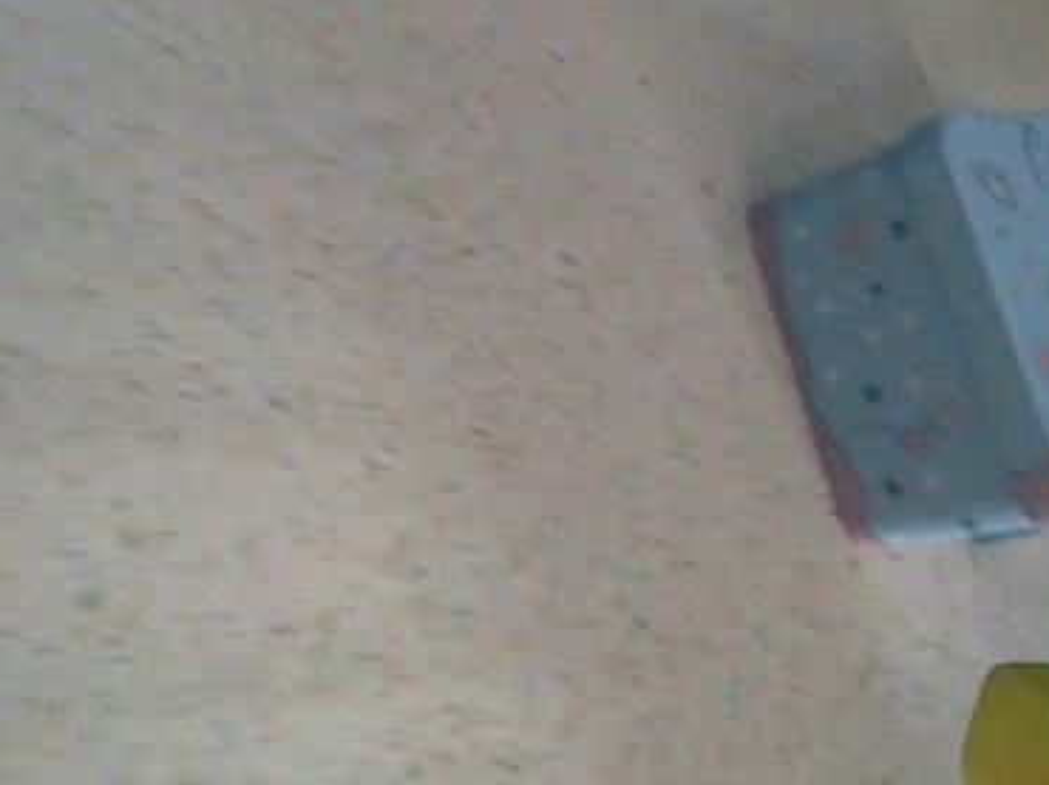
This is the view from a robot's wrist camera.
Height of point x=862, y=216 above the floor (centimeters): 4.4
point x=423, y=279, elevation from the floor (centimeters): 0.0
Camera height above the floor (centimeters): 22.6
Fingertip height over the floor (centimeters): 14.4
